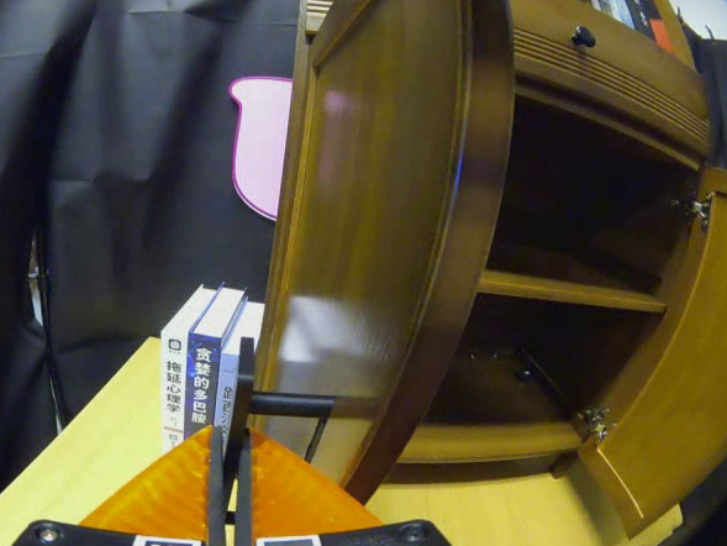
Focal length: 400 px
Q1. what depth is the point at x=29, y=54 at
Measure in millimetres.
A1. 297 millimetres.

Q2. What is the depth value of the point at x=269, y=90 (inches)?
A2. 22.4 inches.

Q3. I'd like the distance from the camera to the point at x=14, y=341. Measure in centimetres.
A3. 44.9 centimetres.

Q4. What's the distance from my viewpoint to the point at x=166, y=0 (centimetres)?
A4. 47.6 centimetres.

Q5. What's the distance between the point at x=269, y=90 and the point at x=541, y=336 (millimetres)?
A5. 751 millimetres.

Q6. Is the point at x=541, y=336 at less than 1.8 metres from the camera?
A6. Yes.

